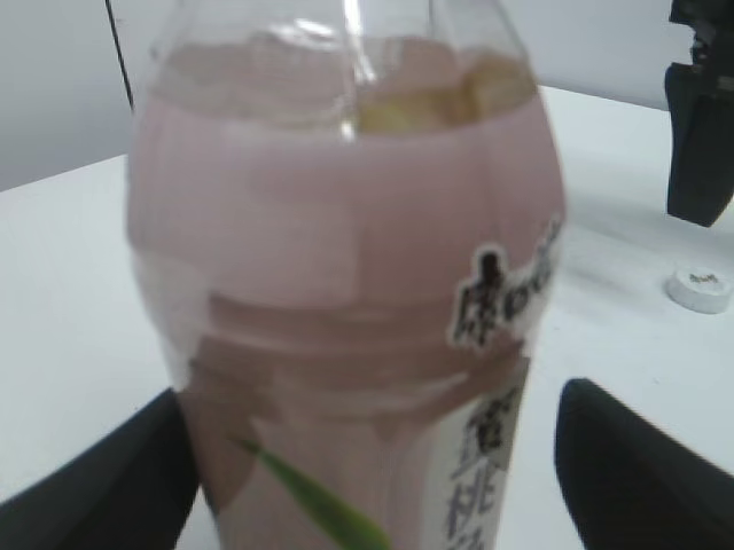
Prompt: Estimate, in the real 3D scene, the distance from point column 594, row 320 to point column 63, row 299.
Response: 11.1 inches

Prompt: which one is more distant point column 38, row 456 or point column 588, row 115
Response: Point column 588, row 115

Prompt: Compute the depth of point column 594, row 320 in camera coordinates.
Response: 11.2 inches

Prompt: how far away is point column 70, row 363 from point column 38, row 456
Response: 2.1 inches

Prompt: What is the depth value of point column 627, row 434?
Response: 3.7 inches

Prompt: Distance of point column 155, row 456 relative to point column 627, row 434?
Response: 3.1 inches

